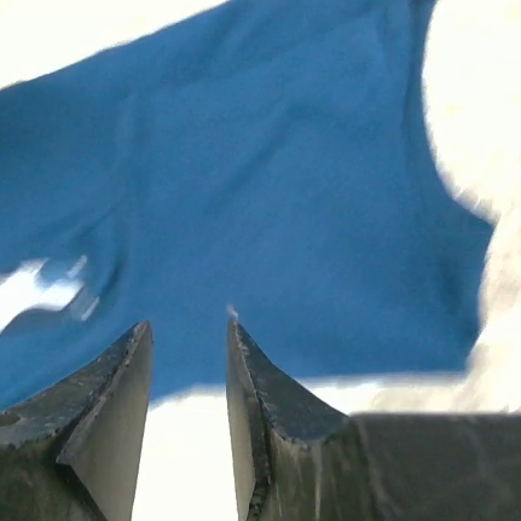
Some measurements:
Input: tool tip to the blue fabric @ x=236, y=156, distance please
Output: 17.0 cm.
